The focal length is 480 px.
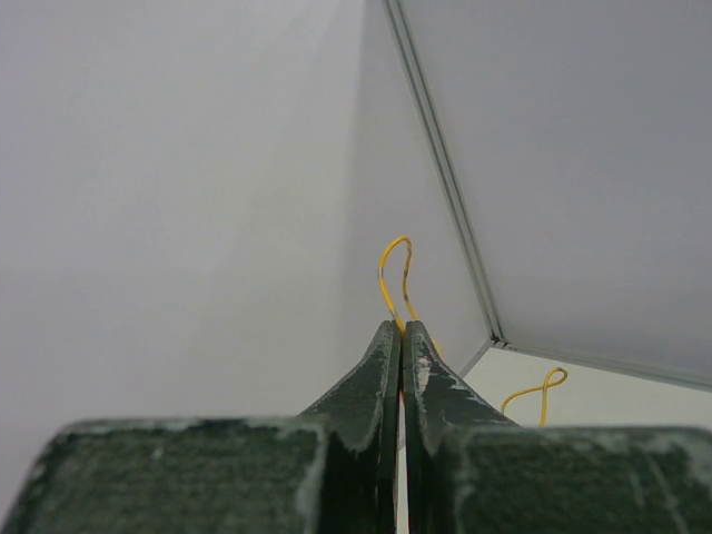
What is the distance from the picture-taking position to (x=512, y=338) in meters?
1.201

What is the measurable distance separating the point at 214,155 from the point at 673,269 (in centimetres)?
80.6

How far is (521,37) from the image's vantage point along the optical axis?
0.805m

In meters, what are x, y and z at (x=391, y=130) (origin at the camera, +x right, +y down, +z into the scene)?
(0.072, -0.272, 0.961)

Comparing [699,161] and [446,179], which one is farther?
[446,179]

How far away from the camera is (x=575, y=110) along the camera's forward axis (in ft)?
2.628

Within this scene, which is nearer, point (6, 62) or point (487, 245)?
point (6, 62)

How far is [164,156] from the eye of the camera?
2.272 feet

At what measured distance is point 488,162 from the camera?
0.982 m

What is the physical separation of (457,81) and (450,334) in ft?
1.829

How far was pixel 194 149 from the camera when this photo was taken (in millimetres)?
717

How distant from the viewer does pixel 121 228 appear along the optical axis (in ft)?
2.181

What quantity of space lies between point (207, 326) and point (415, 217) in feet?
1.587

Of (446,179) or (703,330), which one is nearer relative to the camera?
(703,330)

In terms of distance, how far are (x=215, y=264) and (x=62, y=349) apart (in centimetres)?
21.8

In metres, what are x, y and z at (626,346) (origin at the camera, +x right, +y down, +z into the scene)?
(0.578, 0.170, 0.965)

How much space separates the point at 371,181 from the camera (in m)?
0.933

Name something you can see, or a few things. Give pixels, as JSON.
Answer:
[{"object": "yellow cable", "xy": [383, 288]}]
